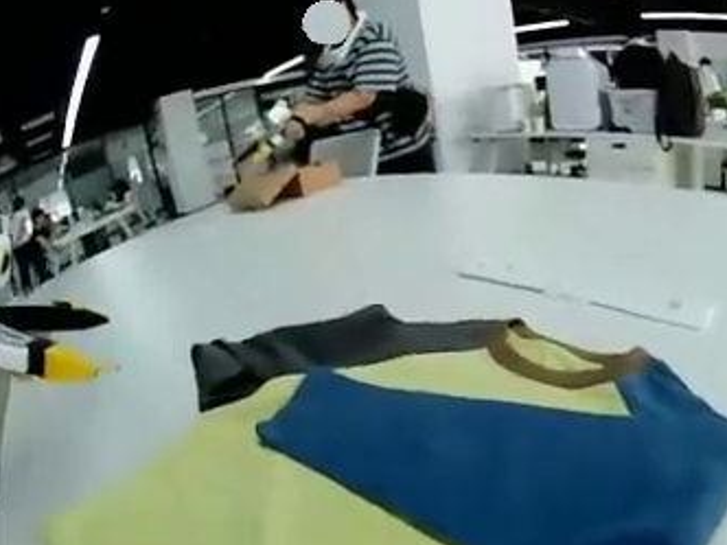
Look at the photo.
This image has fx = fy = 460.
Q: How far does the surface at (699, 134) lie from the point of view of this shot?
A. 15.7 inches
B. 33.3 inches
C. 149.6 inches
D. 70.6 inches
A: D.
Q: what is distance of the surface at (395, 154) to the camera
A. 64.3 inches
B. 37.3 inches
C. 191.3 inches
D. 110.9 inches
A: A.
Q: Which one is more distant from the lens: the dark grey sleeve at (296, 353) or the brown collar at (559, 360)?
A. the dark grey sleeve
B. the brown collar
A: A.
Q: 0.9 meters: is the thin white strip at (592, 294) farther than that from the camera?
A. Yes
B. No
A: B.
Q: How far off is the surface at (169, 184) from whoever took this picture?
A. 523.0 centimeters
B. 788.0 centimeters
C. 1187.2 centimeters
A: A.
